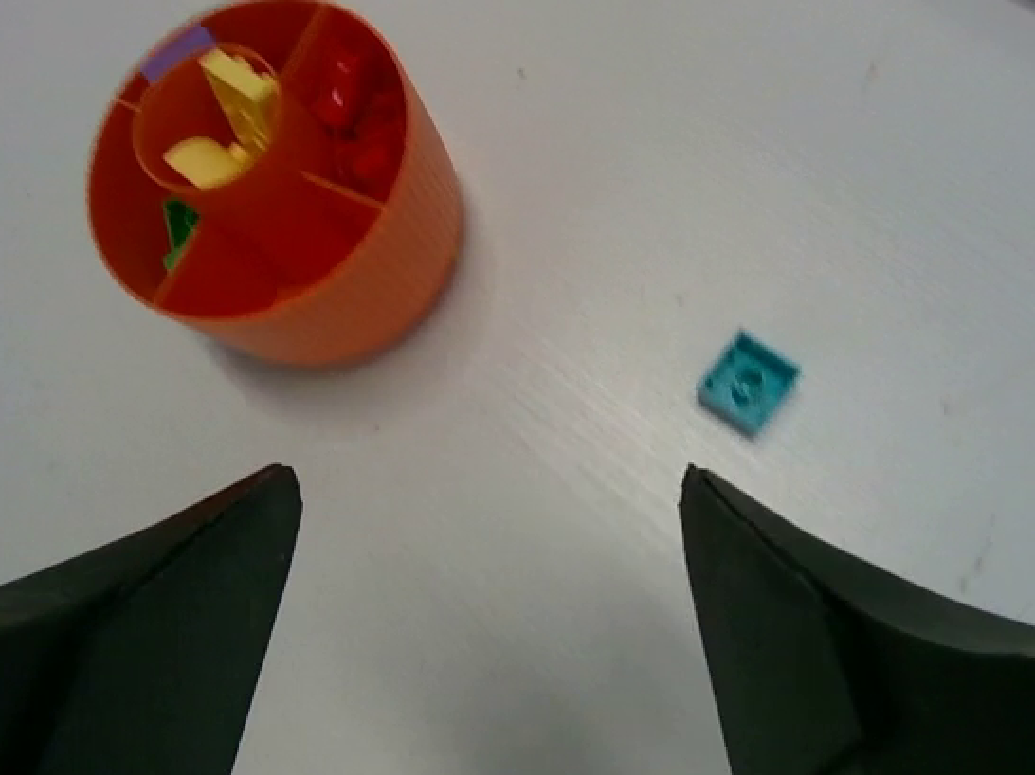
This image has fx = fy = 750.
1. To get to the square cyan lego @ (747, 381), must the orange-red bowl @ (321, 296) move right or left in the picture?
Right
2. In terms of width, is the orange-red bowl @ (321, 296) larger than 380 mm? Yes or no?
No
